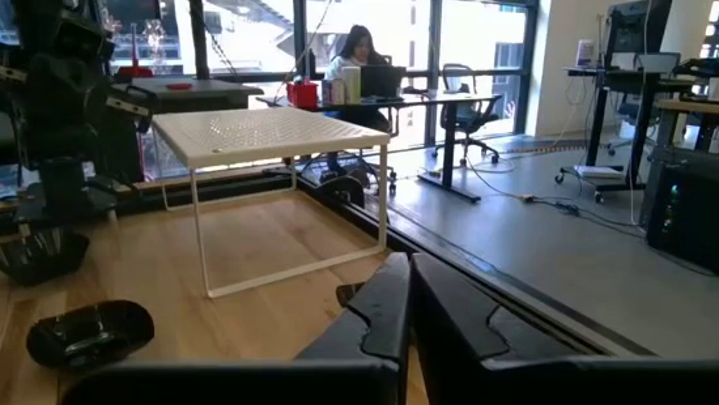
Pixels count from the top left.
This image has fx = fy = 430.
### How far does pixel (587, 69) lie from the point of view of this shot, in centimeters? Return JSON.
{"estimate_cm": 316.7}

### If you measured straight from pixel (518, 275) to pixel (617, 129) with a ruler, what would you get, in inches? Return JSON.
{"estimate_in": 115.6}

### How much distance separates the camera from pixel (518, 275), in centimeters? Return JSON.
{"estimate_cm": 220.8}

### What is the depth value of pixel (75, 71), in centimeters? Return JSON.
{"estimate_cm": 48.3}

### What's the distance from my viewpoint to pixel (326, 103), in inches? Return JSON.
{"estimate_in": 98.0}

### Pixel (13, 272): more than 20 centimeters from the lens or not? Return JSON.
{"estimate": true}

